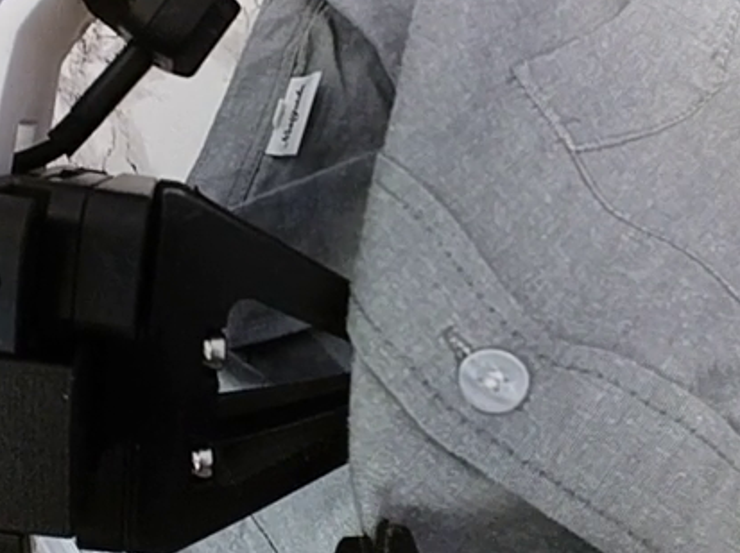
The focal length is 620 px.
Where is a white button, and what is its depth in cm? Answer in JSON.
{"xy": [491, 376], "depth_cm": 11.9}
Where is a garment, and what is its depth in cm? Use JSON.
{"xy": [624, 140], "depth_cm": 15.2}
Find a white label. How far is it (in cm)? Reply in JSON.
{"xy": [292, 110], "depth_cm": 23.6}
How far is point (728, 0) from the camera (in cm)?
16.1
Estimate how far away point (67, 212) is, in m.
0.081
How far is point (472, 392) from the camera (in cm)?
11.6
